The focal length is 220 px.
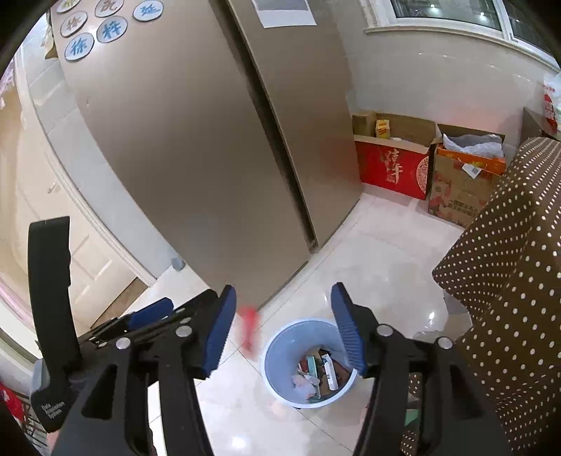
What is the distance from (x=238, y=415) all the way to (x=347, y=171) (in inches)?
45.03

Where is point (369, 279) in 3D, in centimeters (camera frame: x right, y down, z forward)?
(35.5, 18.3, 82.4)

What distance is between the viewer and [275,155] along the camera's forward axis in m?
0.675

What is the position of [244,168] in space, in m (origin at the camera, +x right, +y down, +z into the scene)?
(-0.109, -0.190, 0.589)

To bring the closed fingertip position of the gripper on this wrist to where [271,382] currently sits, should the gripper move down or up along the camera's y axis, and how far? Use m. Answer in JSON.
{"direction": "down", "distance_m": 0.339}

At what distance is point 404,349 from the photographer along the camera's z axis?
0.207 ft

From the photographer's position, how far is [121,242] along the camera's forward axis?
1.017 meters

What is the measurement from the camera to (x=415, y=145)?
0.867 m

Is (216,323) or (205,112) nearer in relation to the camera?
(216,323)

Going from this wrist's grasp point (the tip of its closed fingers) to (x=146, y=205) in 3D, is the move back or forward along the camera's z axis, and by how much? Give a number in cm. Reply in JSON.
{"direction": "forward", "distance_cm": 30.7}

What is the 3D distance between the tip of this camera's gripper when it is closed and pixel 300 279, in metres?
0.824

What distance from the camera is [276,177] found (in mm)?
684

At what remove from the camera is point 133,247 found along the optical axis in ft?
3.538

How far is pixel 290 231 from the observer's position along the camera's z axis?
82.5 centimetres

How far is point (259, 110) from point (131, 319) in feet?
1.992

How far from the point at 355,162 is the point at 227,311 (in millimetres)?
1068

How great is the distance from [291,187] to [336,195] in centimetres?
29.4

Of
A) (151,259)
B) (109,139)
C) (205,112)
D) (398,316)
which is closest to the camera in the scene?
(109,139)

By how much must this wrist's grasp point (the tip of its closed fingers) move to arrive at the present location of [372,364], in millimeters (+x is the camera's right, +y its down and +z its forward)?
(31, 10, -67)

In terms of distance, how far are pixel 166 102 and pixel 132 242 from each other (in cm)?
100.5

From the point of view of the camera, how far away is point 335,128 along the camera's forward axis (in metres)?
0.801

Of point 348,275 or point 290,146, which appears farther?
point 348,275

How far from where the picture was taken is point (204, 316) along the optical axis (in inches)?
3.45

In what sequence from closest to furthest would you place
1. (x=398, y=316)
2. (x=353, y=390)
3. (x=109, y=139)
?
1. (x=109, y=139)
2. (x=353, y=390)
3. (x=398, y=316)

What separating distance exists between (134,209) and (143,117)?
86.0 centimetres

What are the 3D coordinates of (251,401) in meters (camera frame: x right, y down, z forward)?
(-0.114, 0.596, 0.600)

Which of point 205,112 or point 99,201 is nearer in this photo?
point 205,112
